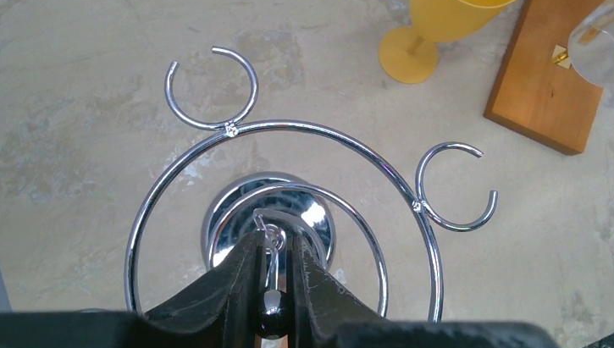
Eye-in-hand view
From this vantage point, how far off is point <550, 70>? 448 millimeters
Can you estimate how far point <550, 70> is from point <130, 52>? 503 millimeters
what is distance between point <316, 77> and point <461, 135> 190 millimeters
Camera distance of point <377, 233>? 417 millimeters
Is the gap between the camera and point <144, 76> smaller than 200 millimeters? no
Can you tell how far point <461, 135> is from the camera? 445 millimeters
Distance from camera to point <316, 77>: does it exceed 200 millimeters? yes
